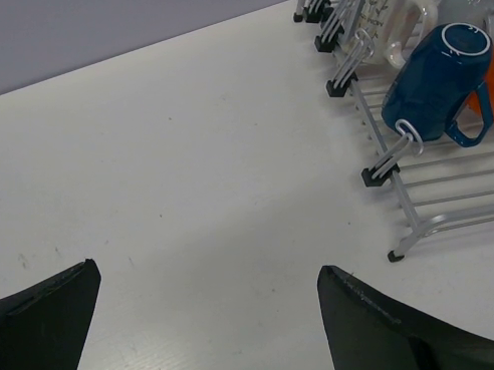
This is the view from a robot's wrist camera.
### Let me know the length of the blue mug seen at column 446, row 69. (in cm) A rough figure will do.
13 cm.

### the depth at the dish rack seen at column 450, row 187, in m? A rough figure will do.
0.50 m.

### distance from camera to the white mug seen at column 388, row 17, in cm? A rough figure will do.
46 cm.

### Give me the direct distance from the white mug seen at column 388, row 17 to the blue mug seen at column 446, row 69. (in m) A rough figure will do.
0.12 m.

